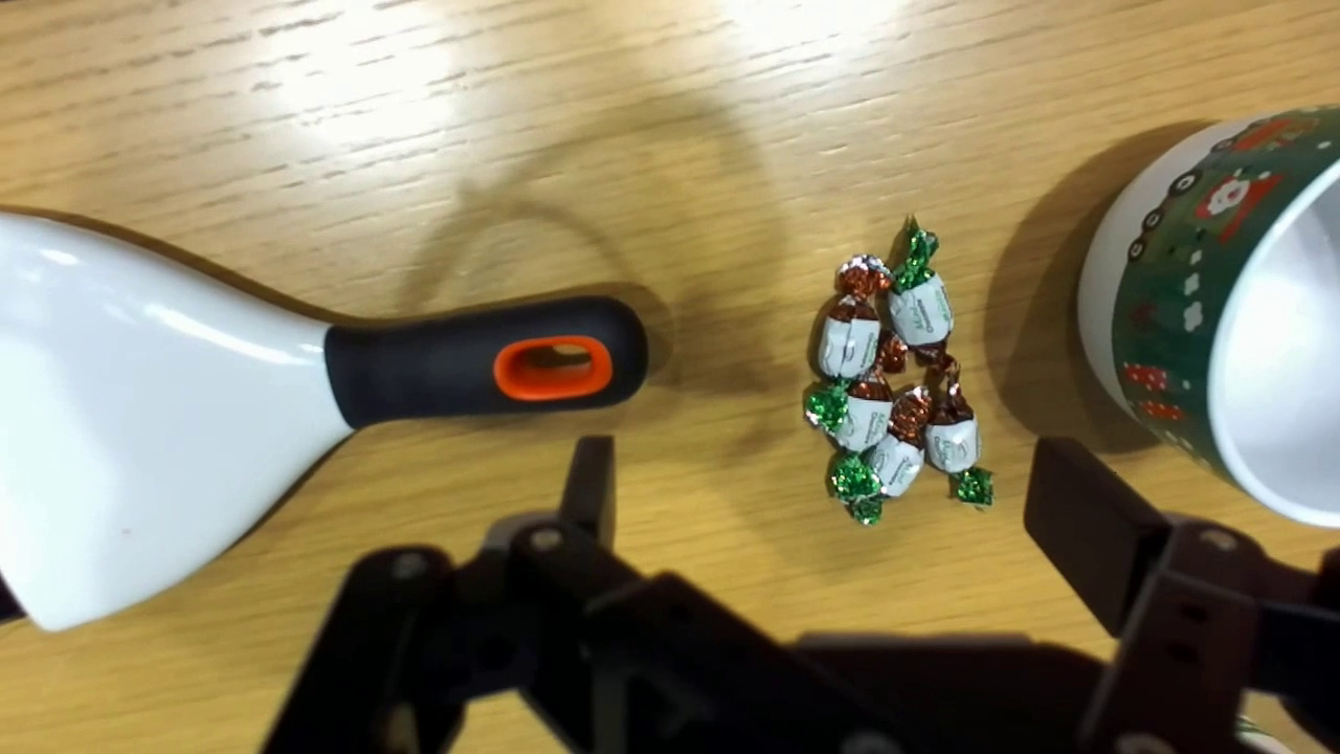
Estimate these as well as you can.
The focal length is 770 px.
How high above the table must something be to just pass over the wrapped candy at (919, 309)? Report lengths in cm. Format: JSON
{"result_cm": 1.9}

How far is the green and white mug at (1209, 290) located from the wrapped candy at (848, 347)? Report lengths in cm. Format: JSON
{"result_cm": 10.5}

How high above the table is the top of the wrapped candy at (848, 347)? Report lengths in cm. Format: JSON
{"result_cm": 1.6}

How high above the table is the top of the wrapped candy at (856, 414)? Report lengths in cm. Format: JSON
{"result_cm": 1.6}

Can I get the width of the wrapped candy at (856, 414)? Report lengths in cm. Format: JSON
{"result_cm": 2.9}

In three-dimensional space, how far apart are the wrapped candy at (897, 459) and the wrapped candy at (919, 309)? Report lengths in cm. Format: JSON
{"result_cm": 5.9}

